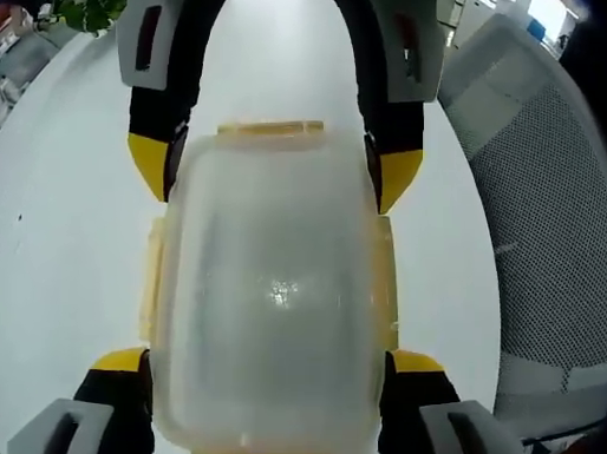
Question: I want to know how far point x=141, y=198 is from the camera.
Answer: Depth: 8 inches.

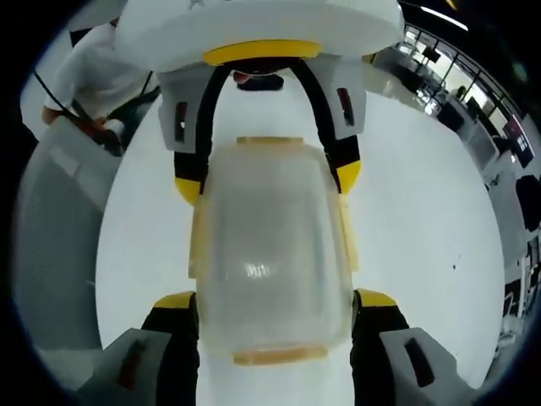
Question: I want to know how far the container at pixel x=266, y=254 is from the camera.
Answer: Depth: 6 inches.

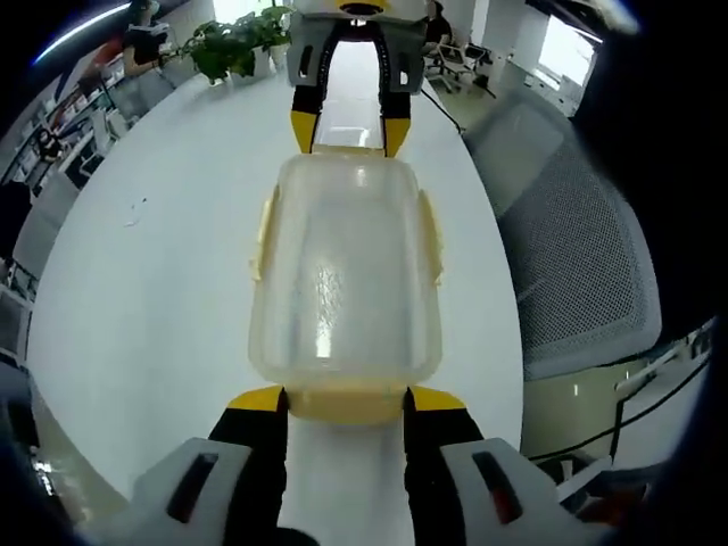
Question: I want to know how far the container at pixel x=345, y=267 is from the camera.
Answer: Depth: 6 inches.

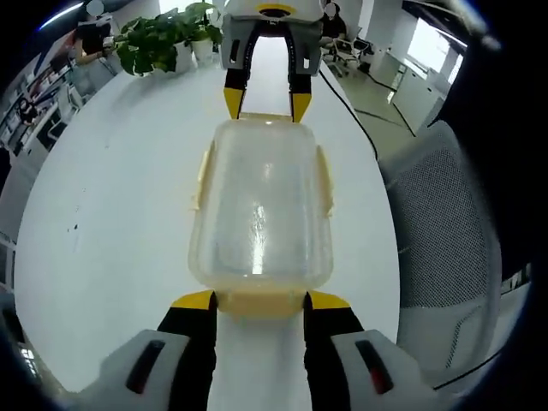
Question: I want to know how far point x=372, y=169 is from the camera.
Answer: Depth: 12 inches.

